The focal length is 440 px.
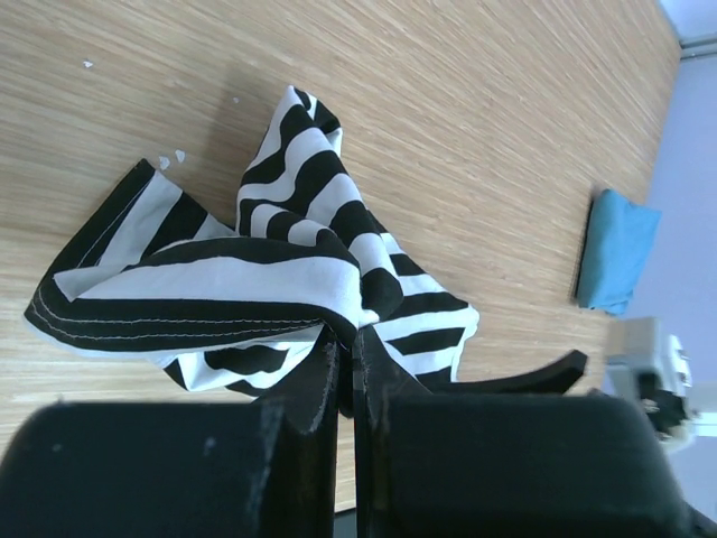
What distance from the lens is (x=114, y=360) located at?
257 millimetres

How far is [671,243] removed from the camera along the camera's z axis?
0.756m

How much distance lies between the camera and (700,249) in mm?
726

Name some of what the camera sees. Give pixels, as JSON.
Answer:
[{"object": "cloth", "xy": [304, 224]}]

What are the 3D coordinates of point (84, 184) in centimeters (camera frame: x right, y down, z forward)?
(-14.7, -4.7, 23.3)

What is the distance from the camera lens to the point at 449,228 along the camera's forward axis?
1.413 ft

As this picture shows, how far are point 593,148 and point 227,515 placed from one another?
679 millimetres

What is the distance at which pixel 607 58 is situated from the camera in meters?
0.580

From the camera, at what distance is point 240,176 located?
287 mm

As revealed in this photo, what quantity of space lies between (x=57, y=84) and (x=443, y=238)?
31.9cm

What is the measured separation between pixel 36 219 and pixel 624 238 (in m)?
0.678

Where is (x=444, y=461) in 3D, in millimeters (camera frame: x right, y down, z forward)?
(6, 14, 31)

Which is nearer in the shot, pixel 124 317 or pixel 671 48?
pixel 124 317

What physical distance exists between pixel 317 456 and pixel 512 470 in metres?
0.024

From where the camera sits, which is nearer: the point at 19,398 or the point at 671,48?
the point at 19,398

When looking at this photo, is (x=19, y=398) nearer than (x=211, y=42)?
Yes

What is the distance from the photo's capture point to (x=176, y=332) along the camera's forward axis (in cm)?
17.8

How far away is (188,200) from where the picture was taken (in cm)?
26.5
